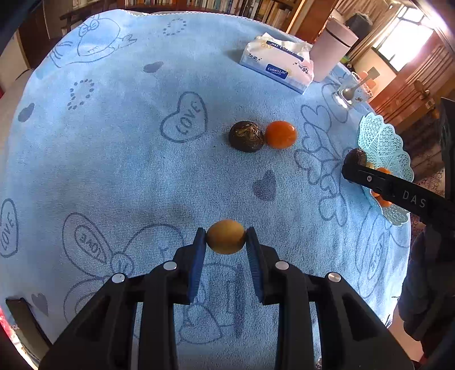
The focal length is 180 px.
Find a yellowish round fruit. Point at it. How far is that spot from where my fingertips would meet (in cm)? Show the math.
Where the fingertips would meet: pixel (225, 233), depth ≈ 13.1 cm
Yellowish round fruit: pixel (226, 234), depth ≈ 11.3 cm
Forward = object depth - fingertip depth = 11.3 - 13.1 = -1.8 cm
Right of the fingertips ≈ 0.1 cm
Down from the fingertips ≈ -0.4 cm
Straight-line distance = √(forward² + right² + down²) = √((-1.8)² + 0.1² + (-0.4)²) = 1.8 cm
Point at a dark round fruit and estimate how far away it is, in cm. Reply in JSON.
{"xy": [245, 134], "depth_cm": 18.7}
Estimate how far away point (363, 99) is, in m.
0.255
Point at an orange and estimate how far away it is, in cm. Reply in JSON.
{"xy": [280, 133], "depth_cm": 19.4}
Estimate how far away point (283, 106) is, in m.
0.240
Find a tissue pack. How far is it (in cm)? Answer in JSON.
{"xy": [285, 62], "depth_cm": 22.1}
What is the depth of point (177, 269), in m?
0.076
